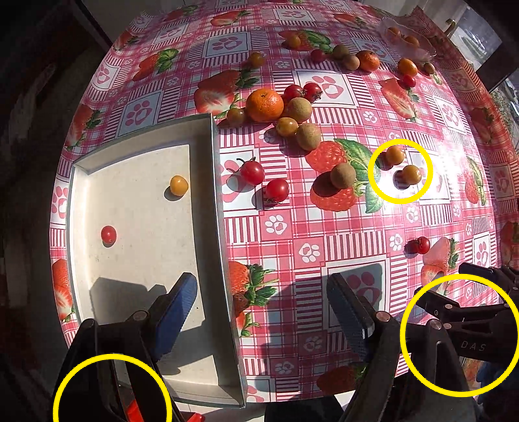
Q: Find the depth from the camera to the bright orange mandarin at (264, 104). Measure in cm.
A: 17.3
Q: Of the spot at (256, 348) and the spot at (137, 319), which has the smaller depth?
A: spot at (137, 319)
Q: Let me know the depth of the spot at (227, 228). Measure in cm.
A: 19.1
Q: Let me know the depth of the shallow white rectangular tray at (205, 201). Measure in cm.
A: 19.3
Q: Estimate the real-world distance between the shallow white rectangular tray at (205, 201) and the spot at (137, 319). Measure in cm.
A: 14.0
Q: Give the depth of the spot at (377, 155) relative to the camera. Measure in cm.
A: 19.2
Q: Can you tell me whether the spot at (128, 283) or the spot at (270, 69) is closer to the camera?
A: spot at (128, 283)
